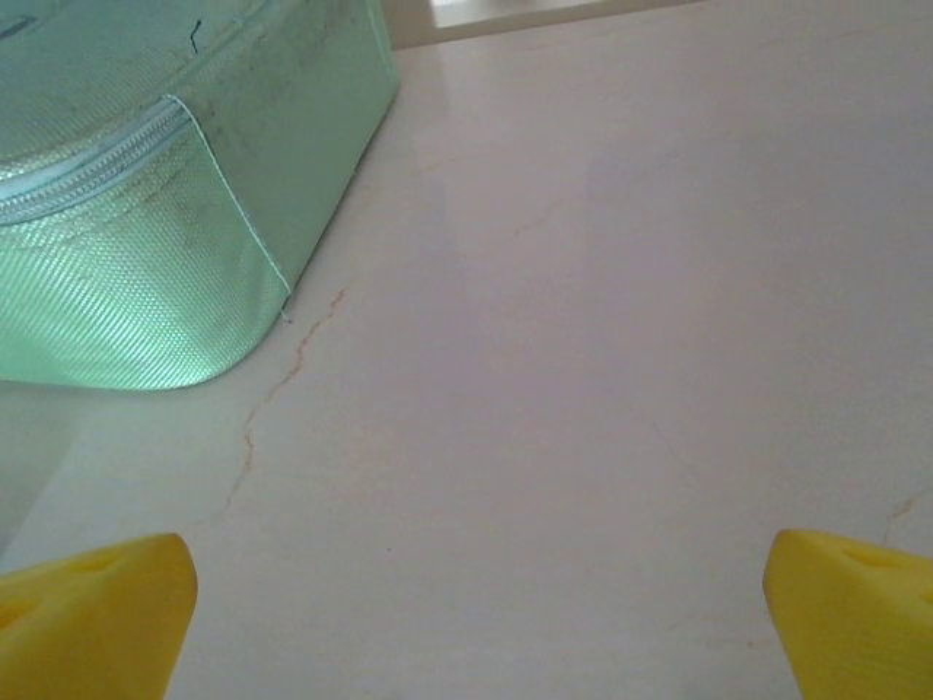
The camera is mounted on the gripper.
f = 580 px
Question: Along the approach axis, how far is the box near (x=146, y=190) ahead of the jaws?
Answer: Approx. 11.0 cm.

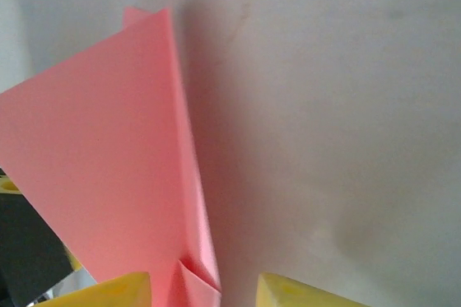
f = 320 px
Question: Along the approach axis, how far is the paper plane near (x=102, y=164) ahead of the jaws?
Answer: Approx. 4.2 cm.

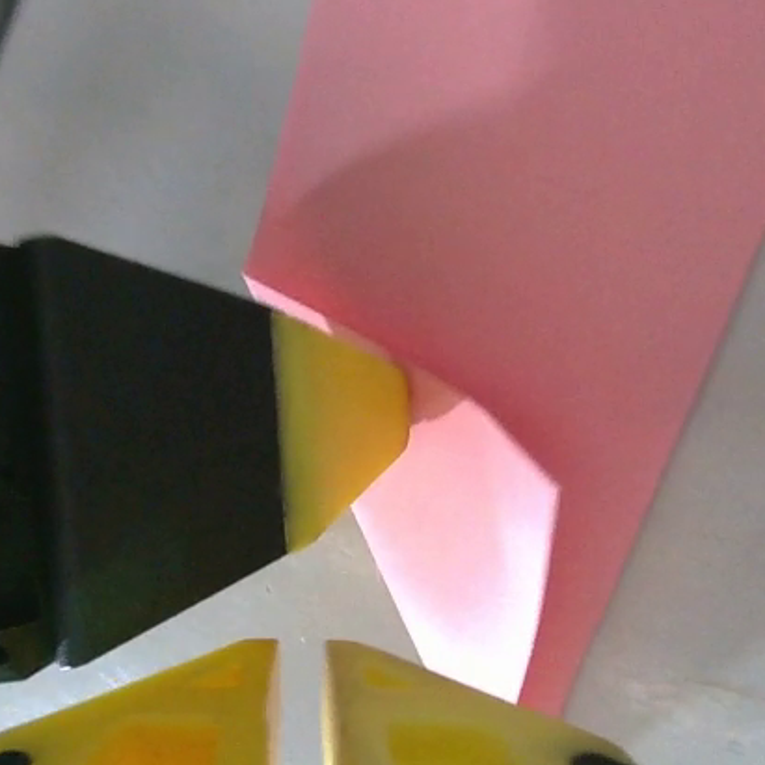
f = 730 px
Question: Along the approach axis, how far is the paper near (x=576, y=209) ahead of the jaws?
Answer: Approx. 6.8 cm.

